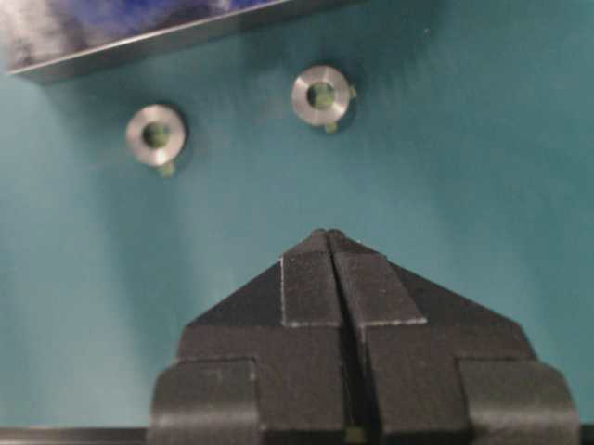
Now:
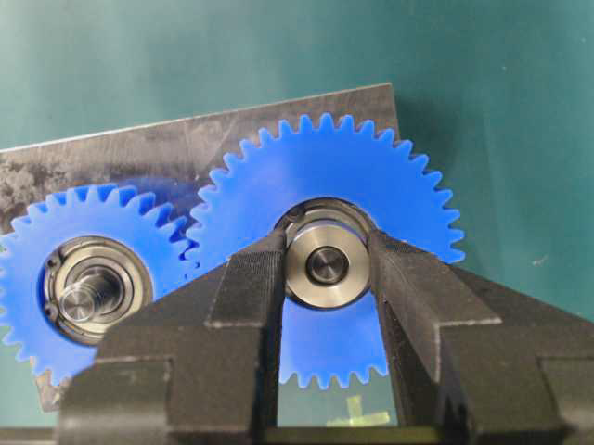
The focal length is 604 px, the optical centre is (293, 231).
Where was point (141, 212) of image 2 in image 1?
out of view
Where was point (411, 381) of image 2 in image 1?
on the gripper
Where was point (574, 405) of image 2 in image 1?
on the gripper
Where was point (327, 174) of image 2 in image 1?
out of view
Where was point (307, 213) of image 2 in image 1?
out of view
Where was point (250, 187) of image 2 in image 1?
out of view
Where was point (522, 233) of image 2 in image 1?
out of view
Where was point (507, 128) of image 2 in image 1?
out of view
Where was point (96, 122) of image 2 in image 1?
out of view
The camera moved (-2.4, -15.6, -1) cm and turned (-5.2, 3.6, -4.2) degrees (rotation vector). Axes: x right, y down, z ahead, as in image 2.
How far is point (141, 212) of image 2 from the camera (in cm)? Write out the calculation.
In image 1: out of view, so can't triangulate
Estimated depth ≈ 17.7 cm
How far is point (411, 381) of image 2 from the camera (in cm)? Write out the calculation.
In image 1: it moves with the camera, so can't triangulate
Estimated depth ≈ 12.1 cm
